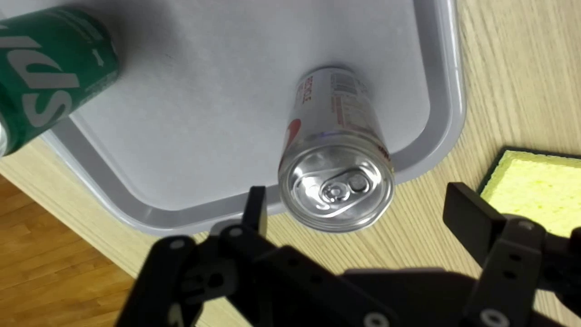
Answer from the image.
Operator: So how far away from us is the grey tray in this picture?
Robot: Approx. 26.6cm.
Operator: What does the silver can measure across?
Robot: Approx. 5.0cm.
